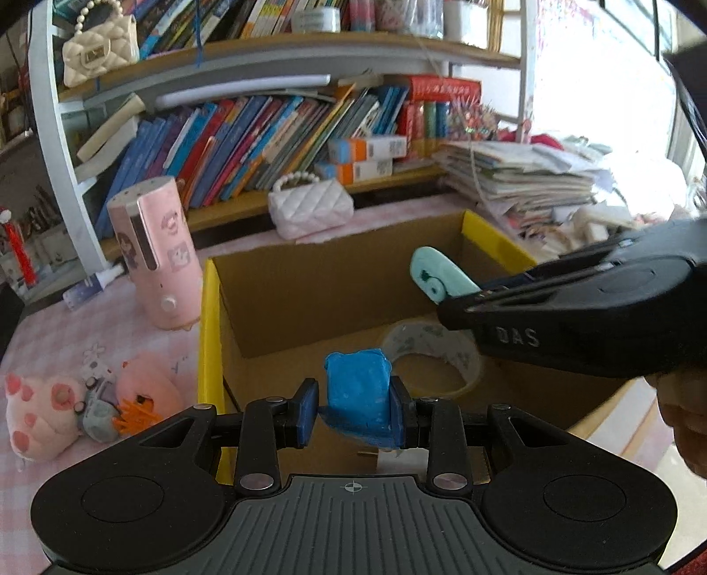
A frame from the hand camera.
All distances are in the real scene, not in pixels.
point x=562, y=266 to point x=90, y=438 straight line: 40.5 cm
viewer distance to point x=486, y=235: 27.1 cm
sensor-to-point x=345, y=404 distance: 13.0 cm
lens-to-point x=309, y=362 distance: 31.1 cm
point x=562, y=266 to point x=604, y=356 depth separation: 7.8 cm
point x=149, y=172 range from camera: 46.4 cm
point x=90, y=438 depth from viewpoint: 22.7 cm
